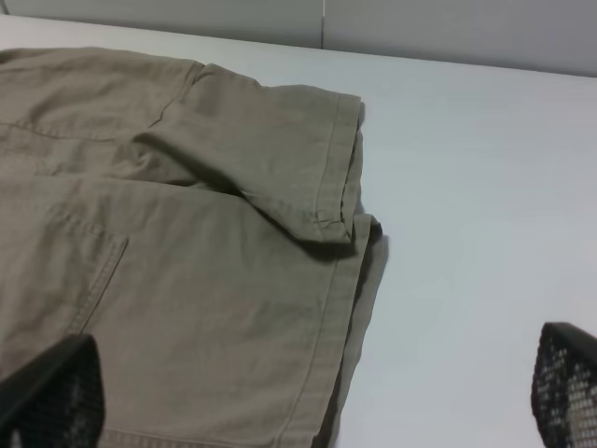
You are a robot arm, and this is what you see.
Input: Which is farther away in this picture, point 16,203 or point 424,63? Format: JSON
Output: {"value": "point 424,63"}
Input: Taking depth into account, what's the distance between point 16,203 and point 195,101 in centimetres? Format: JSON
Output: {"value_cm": 18.9}
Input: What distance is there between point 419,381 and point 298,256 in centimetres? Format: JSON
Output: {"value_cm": 13.2}
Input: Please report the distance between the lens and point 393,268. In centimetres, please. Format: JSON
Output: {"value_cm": 45.1}
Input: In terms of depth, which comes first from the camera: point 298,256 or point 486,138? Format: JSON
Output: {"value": "point 298,256"}
